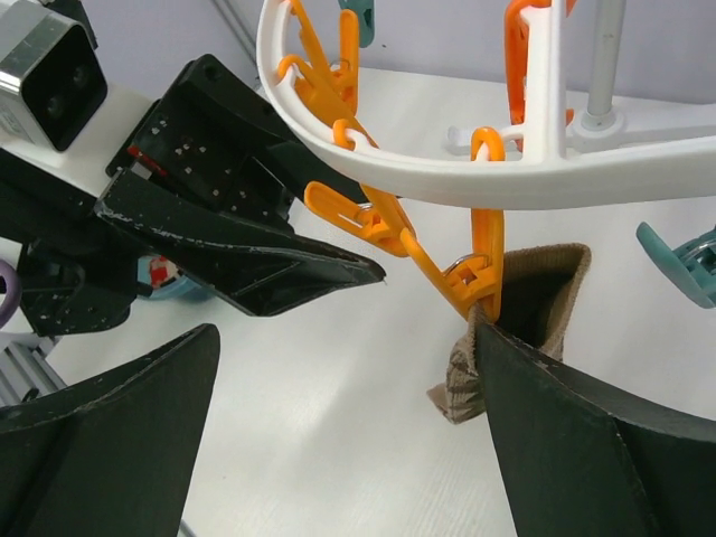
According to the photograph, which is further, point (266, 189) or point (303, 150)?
point (266, 189)

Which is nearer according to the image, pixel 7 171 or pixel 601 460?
pixel 601 460

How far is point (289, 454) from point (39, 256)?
32.6 centimetres

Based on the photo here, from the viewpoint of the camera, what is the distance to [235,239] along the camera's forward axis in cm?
19.2

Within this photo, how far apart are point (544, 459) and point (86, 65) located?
0.215 metres

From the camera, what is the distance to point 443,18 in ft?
1.984

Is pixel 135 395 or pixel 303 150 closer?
pixel 135 395

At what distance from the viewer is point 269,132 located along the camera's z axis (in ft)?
0.719

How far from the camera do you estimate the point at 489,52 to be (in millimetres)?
611

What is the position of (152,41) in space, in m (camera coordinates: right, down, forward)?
(-0.364, -0.409, 0.769)

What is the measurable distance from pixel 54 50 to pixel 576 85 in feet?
1.940

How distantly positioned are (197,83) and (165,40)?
2.367ft

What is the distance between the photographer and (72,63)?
0.561 ft

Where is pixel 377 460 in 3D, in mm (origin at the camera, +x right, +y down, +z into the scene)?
(20, 192, 445)

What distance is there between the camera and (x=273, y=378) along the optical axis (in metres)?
0.535

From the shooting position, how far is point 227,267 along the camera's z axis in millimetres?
215

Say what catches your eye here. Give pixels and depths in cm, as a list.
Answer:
- orange clip (476,280): 15.4 cm

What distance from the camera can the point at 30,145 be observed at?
183 millimetres
